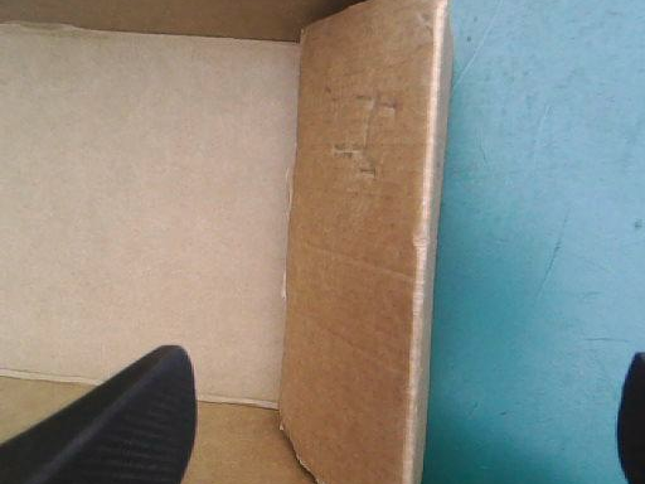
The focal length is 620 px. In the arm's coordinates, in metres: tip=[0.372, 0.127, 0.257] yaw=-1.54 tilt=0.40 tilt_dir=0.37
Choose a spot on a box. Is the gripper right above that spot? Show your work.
Box: at (222, 125)
Spot straight below the gripper: (453, 304)
Error right in the picture ≈ -0.112 m
Error up in the picture ≈ 0.084 m
Picture right, in the arm's axes = (cos(yaw), sin(yaw)) = (cos(-1.54), sin(-1.54)) = (0.031, -1.000)
Picture up, in the arm's axes = (-sin(yaw), cos(yaw)) = (1.000, 0.031)
Move = error right × picture right + error up × picture up = -0.112 × (0.031, -1.000) + 0.084 × (1.000, 0.031) = (0.081, 0.115) m
Goal = tip + move = (0.372, 0.127) + (0.081, 0.115) = (0.453, 0.242) m
Length of the move = √(0.081² + 0.115²) = 0.141 m
Lined up (within 0.02 m)? 0.141 ≥ 0.02, so no
